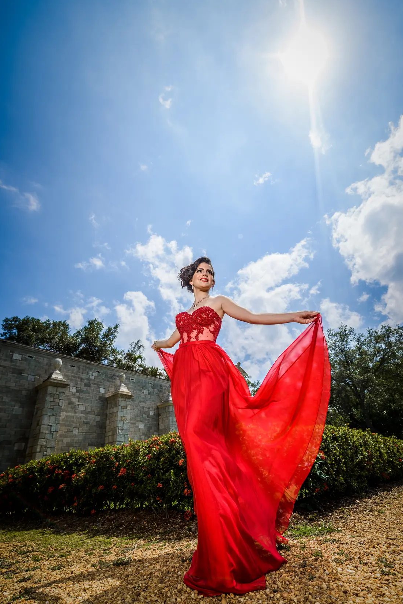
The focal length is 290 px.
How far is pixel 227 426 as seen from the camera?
293 centimetres

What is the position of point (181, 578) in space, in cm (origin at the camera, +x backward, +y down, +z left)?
(-232, 245, 17)

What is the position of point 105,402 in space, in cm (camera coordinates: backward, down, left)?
(-1631, 601, 550)

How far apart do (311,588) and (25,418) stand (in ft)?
49.9

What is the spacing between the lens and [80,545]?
4.23 meters

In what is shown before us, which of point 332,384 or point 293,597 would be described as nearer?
point 293,597

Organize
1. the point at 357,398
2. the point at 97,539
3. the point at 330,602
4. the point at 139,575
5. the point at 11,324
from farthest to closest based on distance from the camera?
the point at 11,324 → the point at 357,398 → the point at 97,539 → the point at 139,575 → the point at 330,602

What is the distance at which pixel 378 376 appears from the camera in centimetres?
2341

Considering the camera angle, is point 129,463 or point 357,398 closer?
point 129,463

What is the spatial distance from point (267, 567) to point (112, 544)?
3.12m

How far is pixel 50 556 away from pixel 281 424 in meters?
3.79

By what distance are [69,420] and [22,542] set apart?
10954 mm

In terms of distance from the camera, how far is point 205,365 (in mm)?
2921

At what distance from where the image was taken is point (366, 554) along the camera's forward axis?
98.8 inches

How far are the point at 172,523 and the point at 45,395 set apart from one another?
36.6ft

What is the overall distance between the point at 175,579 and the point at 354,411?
2769 centimetres

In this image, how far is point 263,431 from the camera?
2.86 m

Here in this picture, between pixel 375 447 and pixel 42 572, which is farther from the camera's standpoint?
pixel 375 447

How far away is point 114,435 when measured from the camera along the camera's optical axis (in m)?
14.9

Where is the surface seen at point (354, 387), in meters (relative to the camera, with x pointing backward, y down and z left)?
(-23.04, 7.43, -12.77)

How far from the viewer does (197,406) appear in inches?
102

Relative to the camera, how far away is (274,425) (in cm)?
288

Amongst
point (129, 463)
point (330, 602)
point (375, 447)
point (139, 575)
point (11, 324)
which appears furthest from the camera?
point (11, 324)
